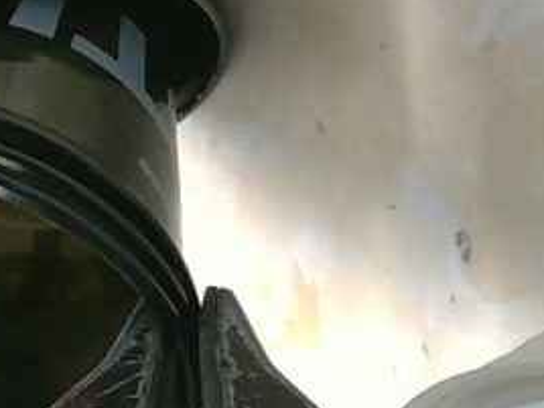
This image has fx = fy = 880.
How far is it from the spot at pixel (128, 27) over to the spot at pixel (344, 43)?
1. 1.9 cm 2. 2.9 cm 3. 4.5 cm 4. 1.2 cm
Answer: 3
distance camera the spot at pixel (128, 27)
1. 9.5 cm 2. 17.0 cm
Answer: 2
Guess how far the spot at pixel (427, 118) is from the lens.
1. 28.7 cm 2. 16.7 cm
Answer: 2
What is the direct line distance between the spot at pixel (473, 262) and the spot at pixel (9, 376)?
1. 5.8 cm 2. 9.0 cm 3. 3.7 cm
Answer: 2
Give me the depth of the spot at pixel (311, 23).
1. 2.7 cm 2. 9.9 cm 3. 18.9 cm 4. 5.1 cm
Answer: 3
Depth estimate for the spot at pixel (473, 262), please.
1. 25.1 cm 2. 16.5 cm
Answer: 2
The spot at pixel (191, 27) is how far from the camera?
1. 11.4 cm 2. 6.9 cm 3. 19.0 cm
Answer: 3
